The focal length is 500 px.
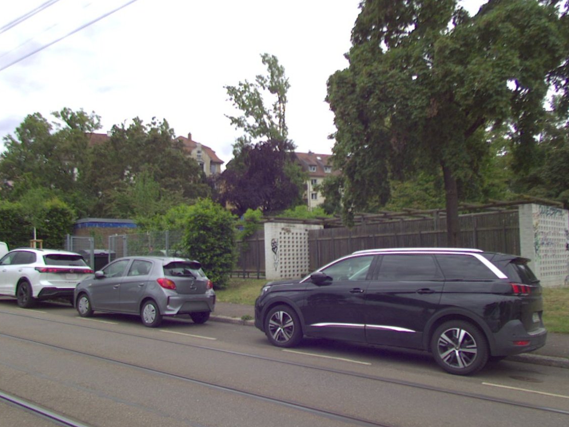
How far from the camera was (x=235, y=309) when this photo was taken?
1267cm

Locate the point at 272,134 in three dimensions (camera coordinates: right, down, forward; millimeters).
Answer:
(-1688, -10656, 69521)

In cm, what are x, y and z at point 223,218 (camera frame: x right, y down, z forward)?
(-209, 18, 1676)

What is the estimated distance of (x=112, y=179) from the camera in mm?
43148

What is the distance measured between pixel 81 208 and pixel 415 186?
121 feet

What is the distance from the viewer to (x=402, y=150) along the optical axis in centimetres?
1146

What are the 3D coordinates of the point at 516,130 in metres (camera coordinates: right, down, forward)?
(5.66, -1.97, 12.63)

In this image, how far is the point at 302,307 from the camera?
800cm

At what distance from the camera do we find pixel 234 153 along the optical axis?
7768cm

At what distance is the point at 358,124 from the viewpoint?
988 centimetres

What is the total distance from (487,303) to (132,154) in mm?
43179

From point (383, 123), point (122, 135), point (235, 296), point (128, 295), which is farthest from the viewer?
point (122, 135)

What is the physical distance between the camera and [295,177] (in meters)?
72.3

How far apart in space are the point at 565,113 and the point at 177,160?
35149 mm

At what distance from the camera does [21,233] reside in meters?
25.7

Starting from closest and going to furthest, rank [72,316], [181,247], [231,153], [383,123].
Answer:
1. [383,123]
2. [72,316]
3. [181,247]
4. [231,153]

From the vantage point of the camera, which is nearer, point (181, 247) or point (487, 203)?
point (487, 203)

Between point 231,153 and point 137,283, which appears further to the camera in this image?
point 231,153

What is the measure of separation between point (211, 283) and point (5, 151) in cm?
5723

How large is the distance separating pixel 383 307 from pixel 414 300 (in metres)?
0.47

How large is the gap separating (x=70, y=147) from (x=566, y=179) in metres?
55.8

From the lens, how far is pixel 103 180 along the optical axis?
146ft

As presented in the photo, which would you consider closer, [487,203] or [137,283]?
[137,283]
